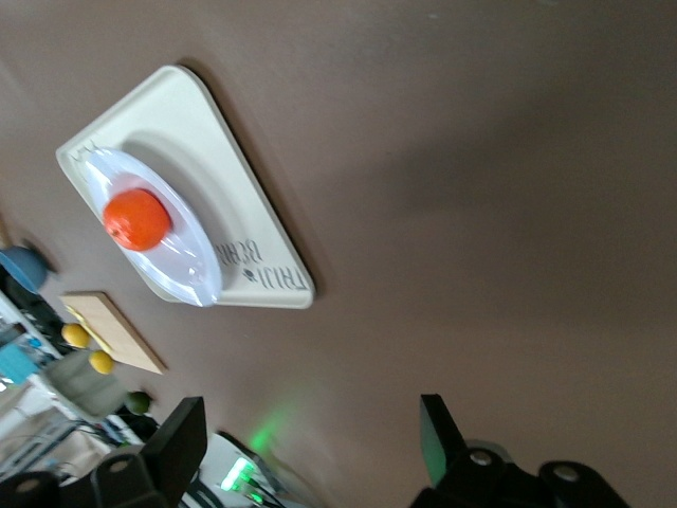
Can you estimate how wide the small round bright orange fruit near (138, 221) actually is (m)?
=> 0.073 m
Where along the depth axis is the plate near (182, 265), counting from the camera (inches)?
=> 21.9 in
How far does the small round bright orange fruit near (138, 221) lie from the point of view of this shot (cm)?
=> 47.7 cm
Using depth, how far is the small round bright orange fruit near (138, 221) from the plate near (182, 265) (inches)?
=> 3.9 in
